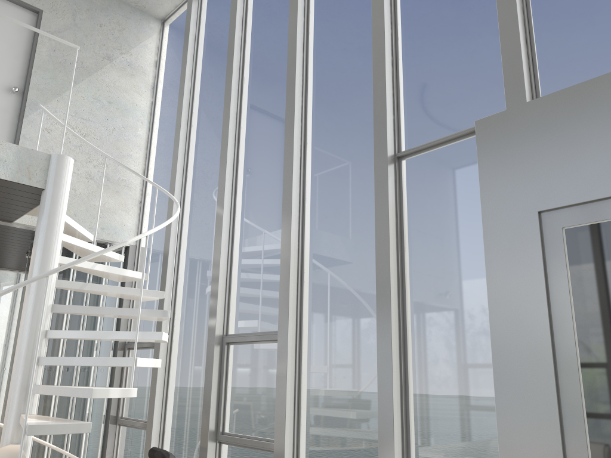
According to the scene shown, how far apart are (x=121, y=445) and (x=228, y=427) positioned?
6.15ft

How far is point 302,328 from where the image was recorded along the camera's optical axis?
3.81 metres

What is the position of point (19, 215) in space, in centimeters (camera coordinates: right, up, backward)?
(-266, 13, -494)

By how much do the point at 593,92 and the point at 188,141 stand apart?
13.5 ft

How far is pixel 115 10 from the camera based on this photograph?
6404 mm

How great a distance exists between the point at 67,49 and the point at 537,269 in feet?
18.0

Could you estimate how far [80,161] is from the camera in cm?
576

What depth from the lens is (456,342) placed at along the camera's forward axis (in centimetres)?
290

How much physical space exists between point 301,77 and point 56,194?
7.18ft

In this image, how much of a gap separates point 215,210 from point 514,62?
3.01 meters

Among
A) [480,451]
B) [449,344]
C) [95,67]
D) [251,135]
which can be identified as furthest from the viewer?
[95,67]

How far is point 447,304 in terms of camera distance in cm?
299

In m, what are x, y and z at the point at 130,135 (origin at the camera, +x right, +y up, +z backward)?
(-2.06, 1.11, -6.24)

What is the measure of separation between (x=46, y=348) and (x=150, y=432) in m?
1.38

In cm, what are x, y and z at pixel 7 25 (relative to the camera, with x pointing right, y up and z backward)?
(-313, 213, -555)

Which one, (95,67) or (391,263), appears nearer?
(391,263)

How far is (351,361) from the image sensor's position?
11.2 ft

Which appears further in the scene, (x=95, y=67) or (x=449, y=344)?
(x=95, y=67)

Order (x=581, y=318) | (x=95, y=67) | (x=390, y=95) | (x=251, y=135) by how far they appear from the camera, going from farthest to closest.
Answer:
(x=95, y=67) → (x=251, y=135) → (x=390, y=95) → (x=581, y=318)

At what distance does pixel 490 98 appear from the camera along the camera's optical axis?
3059mm

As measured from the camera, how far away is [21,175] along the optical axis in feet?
13.5

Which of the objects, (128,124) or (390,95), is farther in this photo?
(128,124)

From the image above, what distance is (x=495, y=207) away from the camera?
9.09 ft
